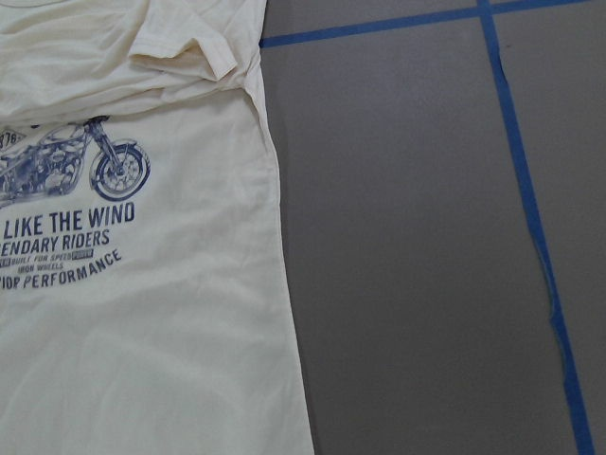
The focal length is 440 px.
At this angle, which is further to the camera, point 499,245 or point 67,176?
point 67,176

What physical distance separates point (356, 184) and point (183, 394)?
0.198m

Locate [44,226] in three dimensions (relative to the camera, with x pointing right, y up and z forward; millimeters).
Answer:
(-211, 0, 354)

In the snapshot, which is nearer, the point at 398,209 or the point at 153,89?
the point at 398,209

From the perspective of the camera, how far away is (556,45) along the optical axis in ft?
1.142

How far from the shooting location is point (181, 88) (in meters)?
0.370

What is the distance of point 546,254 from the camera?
12.01 inches

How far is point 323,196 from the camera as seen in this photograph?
336mm

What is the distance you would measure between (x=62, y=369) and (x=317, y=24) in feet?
1.118

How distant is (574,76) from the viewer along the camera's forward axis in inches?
13.36

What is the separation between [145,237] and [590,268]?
0.323 m

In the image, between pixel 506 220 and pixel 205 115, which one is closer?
pixel 506 220

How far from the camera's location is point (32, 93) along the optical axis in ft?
1.216

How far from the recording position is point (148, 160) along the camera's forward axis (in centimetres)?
36.0

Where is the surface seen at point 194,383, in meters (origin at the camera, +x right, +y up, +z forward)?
(-0.077, -0.111, 0.308)

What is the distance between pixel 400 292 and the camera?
0.310 meters

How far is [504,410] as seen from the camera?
282mm

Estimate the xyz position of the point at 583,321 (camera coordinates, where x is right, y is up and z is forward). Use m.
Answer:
(0.186, -0.064, 0.291)

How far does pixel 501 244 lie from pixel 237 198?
0.651 feet

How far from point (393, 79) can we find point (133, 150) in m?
0.223

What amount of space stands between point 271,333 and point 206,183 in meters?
0.129
